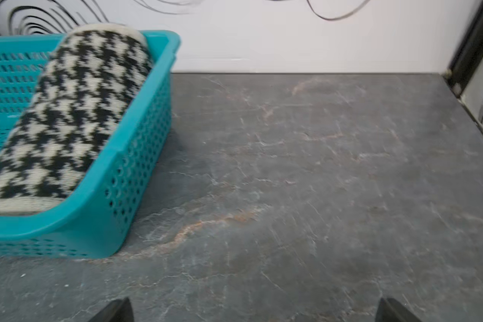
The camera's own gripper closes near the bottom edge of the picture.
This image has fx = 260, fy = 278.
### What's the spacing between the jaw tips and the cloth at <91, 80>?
26.9 cm

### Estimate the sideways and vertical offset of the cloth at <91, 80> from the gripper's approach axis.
left: 16.9 cm, up: 4.5 cm

